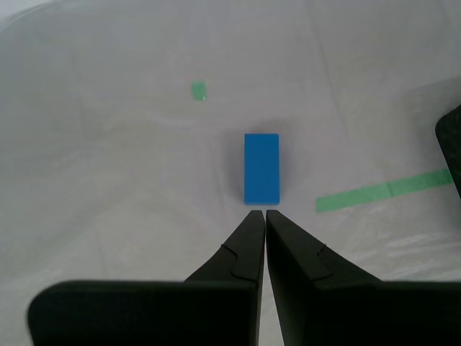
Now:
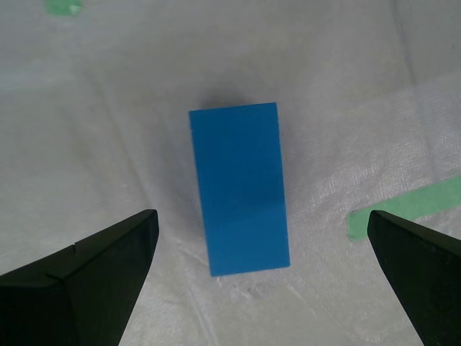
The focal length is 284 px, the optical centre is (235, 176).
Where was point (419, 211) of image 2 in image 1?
[354, 201]
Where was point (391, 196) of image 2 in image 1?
[338, 191]
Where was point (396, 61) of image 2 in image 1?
[340, 128]
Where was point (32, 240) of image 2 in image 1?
[161, 191]
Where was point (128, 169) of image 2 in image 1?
[212, 163]
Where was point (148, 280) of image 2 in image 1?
[210, 219]
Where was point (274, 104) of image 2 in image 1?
[277, 134]
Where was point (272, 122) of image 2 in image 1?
[277, 141]
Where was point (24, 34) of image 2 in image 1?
[182, 106]
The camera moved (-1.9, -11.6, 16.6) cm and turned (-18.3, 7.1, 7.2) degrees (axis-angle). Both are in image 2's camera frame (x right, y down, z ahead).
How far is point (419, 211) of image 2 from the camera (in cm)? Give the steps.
Match in image 1: (354, 201)
Lens distortion: small
With the camera's turn undone = (354, 201) rotated by (18.3, -7.1, -7.2) degrees = (314, 97)
Shift in y = 97 - 211 = -114 px
Pixels from centre = 97 - 176 = -79 px
Depth = (focal length * move down - pixels from centre * move ahead) / shift = (284 * (-11.6) - (-79) * 16.6) / (-114) = (-3294.4 - (-1311.4)) / (-114) = -1983 / (-114) = 17.4 cm
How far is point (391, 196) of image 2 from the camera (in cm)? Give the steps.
Match in image 1: (338, 191)
Lens distortion: small
With the camera's turn undone = (338, 191) rotated by (18.3, -7.1, -7.2) degrees = (298, 89)
Shift in y = 89 - 196 = -107 px
Pixels from centre = 89 - 176 = -87 px
Depth = (focal length * move down - pixels from centre * move ahead) / shift = (284 * (-11.6) - (-87) * 16.6) / (-107) = (-3294.4 - (-1444.2)) / (-107) = -1850.2 / (-107) = 17.3 cm
